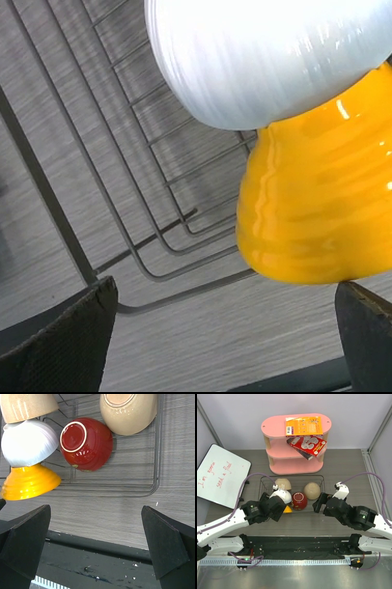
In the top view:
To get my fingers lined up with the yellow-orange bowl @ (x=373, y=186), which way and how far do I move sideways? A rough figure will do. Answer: 49 millimeters right.
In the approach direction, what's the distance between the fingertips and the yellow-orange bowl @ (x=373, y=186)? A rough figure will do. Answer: About 20 millimeters.
